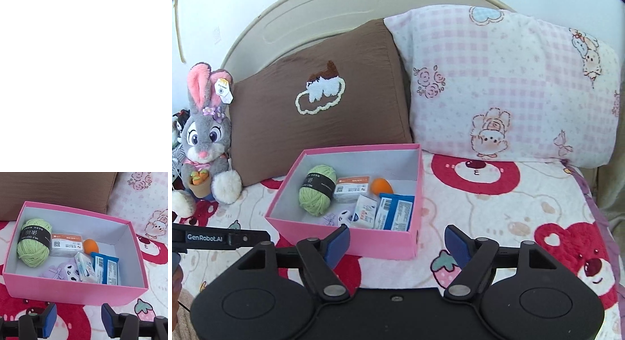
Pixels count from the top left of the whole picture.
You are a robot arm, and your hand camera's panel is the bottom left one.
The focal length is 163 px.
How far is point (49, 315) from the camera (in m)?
0.114
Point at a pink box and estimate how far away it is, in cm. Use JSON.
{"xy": [76, 290], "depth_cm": 30.1}
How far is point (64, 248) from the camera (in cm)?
40.0
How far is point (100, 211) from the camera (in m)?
0.472
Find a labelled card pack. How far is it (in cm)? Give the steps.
Position in the image: (66, 243)
Edge pixels: (66, 256), (67, 234)
Size in pixels = √((67 - 66)² + (256 - 234)²) = 22 px
True size ≈ 5.9 cm
Distance = focal length × true size / size in pixels = 163 × 5.9 / 22 = 43.7 cm
